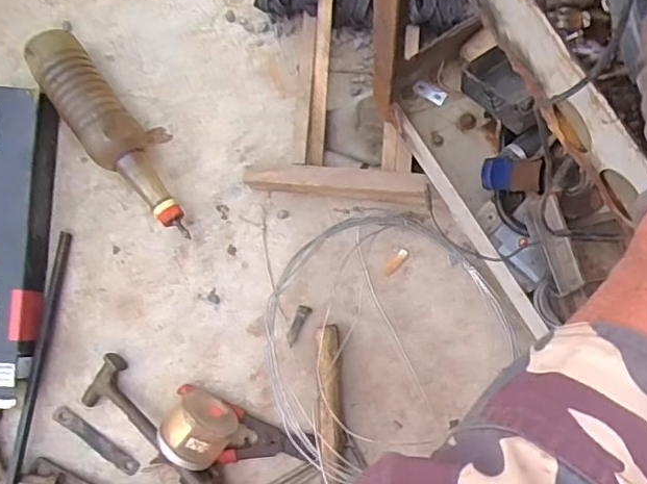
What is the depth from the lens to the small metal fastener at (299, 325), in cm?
81.6
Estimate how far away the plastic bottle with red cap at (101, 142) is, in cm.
76.5
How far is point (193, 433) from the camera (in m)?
0.717
